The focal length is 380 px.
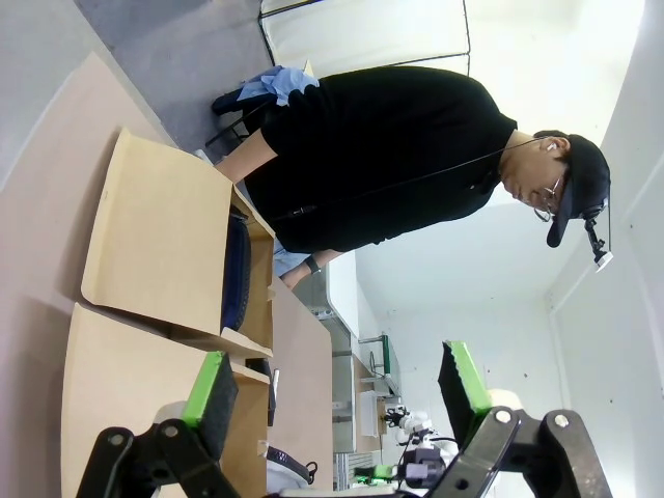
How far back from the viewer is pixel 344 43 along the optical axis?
2.836 m

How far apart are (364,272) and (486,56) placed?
88.00 inches

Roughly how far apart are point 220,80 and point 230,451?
2.249 meters

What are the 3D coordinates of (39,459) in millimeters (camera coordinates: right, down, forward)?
(-270, 189, 233)

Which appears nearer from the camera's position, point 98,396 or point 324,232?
point 98,396

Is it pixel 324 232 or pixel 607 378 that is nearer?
pixel 324 232

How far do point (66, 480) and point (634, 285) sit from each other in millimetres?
2867

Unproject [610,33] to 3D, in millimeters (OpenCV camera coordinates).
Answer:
(2126, -1686, 1925)

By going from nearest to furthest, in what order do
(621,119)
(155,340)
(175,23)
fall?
1. (155,340)
2. (175,23)
3. (621,119)

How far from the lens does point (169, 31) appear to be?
1629 mm

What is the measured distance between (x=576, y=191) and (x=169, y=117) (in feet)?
5.648

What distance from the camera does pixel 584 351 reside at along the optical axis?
258.3cm

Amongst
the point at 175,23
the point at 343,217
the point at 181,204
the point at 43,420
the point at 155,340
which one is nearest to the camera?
the point at 43,420

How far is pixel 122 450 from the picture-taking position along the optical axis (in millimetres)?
79

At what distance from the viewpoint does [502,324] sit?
11.266 ft

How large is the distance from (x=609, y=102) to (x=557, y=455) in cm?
344.4

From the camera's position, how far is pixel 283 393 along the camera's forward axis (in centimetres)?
84.8

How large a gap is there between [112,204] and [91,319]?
17.3cm

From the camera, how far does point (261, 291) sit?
0.665 m

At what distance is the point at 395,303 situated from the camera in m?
3.895

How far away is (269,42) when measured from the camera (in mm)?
2949

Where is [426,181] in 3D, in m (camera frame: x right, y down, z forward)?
(0.205, -0.159, 0.787)

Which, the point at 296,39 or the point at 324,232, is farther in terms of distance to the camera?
the point at 296,39
